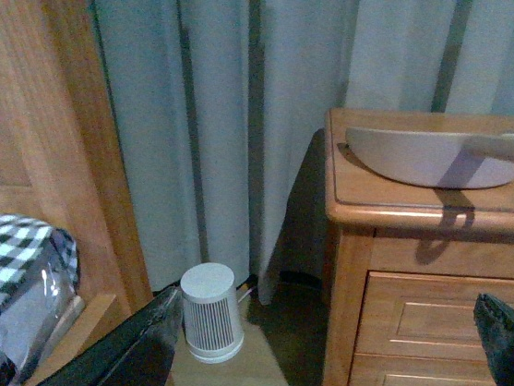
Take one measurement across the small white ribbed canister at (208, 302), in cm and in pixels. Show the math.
Real span ≈ 21.8 cm
Edges: (202, 264), (219, 362)
Span in the image = sqrt((219 - 202)^2 + (362 - 264)^2) = 99 px
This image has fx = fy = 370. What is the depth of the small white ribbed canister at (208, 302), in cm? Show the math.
Distance from the camera = focal length * real span / span in the image = 370 * 21.8 / 99 = 81.5 cm
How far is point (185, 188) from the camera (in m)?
0.834
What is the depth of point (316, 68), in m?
0.695
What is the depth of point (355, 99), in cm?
70.8
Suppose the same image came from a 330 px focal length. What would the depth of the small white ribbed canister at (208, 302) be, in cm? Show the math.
Distance from the camera = focal length * real span / span in the image = 330 * 21.8 / 99 = 72.7 cm
